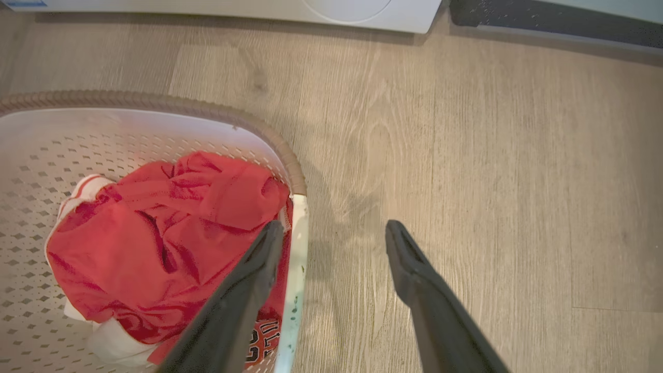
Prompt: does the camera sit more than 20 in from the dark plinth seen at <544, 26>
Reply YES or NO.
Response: NO.

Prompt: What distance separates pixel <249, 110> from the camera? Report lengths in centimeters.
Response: 34.9 cm.

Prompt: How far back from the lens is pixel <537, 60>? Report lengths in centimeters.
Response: 36.3 cm.

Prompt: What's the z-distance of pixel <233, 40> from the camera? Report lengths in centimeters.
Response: 36.9 cm.

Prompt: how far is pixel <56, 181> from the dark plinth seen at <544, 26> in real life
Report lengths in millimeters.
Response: 595 mm.

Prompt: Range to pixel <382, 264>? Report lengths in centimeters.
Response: 31.2 cm.

